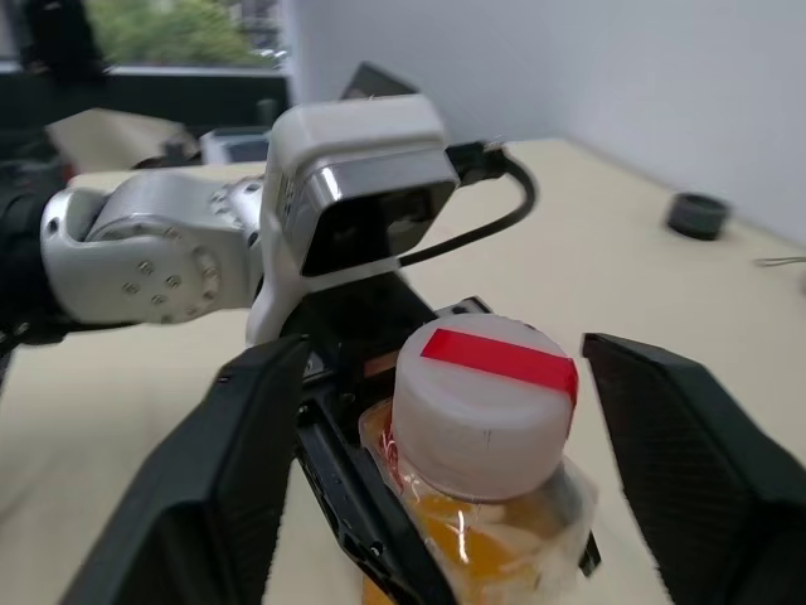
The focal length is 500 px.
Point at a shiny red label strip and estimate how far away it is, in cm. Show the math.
Pixel: (516, 362)
Edge pixels: (432, 337), (577, 383)
Apparent size = sqrt((577 - 432)^2 + (383 - 337)^2) = 152 px
True size ≈ 3.3 cm
Distance = focal length * true size / apparent size = 500 * 3.3 / 152 = 10.9 cm
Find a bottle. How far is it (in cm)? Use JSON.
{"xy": [466, 441], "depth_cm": 9.7}
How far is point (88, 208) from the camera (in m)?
0.209
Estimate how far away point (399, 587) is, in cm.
11.1
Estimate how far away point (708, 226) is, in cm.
56.9
